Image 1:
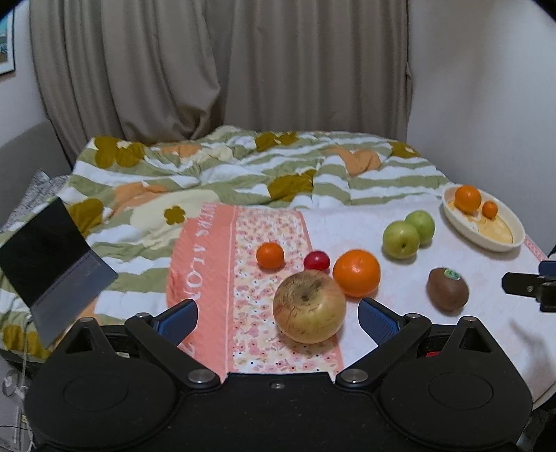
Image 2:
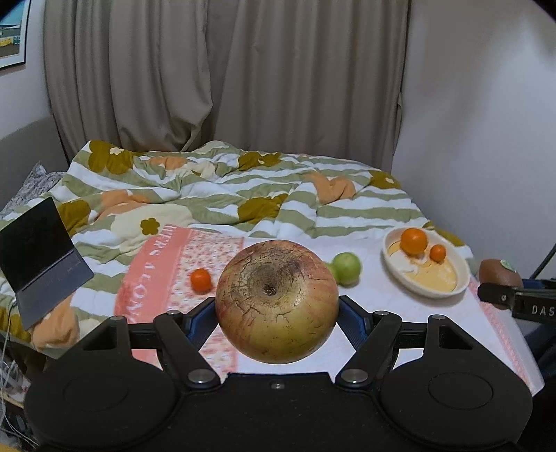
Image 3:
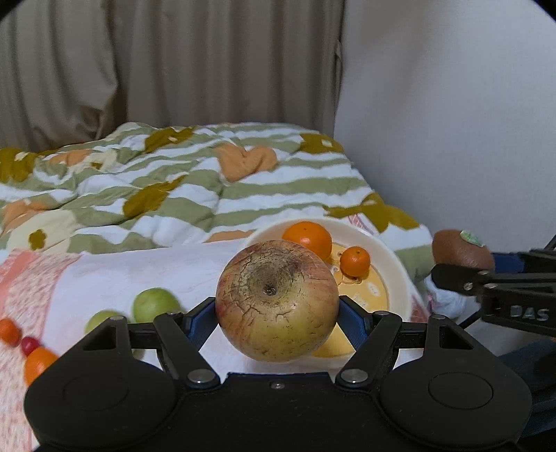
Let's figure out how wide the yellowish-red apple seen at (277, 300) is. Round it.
6 cm

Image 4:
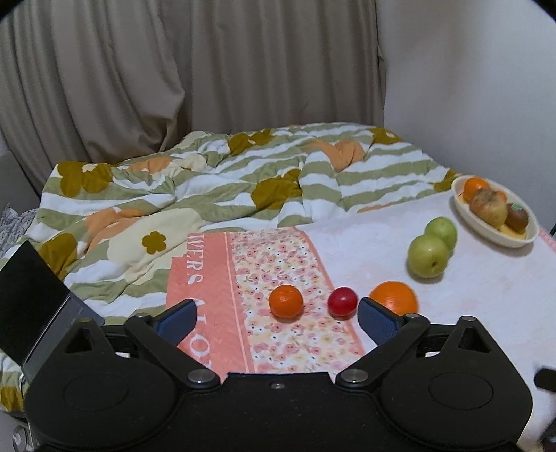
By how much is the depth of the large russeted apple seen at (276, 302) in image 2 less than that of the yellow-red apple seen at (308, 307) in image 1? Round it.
11 cm

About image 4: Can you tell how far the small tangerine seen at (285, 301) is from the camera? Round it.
26 cm

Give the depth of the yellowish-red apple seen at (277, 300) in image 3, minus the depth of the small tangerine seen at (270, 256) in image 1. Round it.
-20 cm

